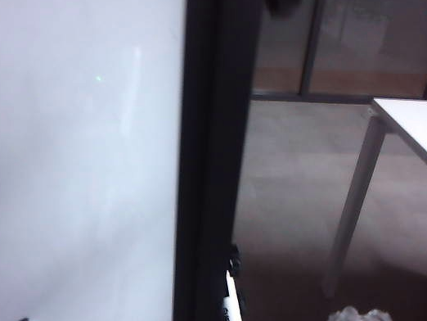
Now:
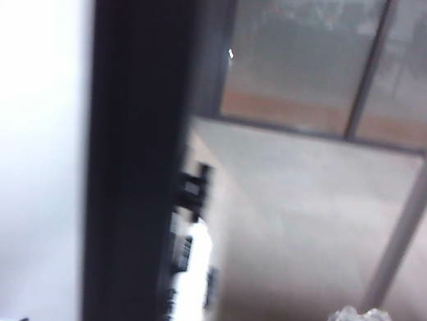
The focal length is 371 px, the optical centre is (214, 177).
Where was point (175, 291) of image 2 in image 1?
[226, 309]
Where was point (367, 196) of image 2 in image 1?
[326, 151]
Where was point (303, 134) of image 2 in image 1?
[261, 97]
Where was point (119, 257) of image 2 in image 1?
[198, 302]
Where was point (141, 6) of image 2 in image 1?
[209, 202]
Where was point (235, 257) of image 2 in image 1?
hidden
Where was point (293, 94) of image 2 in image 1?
hidden
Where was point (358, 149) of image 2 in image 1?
[313, 104]
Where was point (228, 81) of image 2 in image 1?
hidden
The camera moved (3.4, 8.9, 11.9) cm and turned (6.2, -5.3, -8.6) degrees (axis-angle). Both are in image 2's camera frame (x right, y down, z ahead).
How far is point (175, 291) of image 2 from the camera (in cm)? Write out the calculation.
In image 1: (226, 309)
Lens distortion: small
With the camera's turn undone = (226, 309) rotated by (-6.2, 5.3, 8.6) degrees = (238, 360)
Disparity in y = 360 − 291 = 69 px
Pixels from centre = 360 − 177 = 183 px
Depth = (focal length × move down − pixels from centre × move ahead) ÷ disparity = (371 × 8.9 − 183 × 11.9) ÷ 69 = (3301.9 − 2177.7) ÷ 69 = 1124.2 ÷ 69 = 16.3 cm
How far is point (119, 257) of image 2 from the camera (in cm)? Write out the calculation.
In image 1: (198, 302)
Lens distortion: small
With the camera's turn undone = (198, 302) rotated by (-6.2, 5.3, 8.6) degrees = (210, 347)
Disparity in x = 210 − 119 = 91 px
Pixels from centre = 210 − 214 = -4 px
Depth = (focal length × move right − pixels from centre × move ahead) ÷ disparity = (371 × 3.4 − (-4) × 11.9) ÷ 91 = (1261.4 − (-47.6)) ÷ 91 = 1309 ÷ 91 = 14.4 cm
